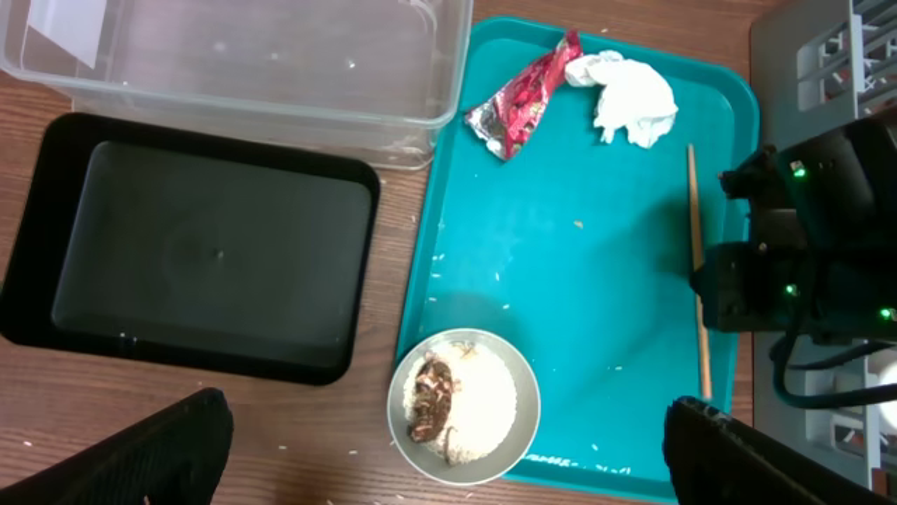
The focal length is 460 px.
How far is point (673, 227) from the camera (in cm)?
43.5
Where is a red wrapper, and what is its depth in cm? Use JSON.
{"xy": [522, 97], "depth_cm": 41.1}
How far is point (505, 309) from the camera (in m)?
0.410
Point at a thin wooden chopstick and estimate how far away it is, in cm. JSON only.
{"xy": [694, 225], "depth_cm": 43.7}
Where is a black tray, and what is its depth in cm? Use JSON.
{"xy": [210, 246], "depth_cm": 39.2}
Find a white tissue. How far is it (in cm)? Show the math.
Location: (632, 96)
Edge pixels: (600, 51), (653, 144)
Apparent size = sqrt((653 - 600)^2 + (144 - 51)^2) = 107 px
Real size: about 9.9 cm
Depth = focal length * real size / apparent size = 460 * 9.9 / 107 = 42.6 cm
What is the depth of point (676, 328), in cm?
42.4
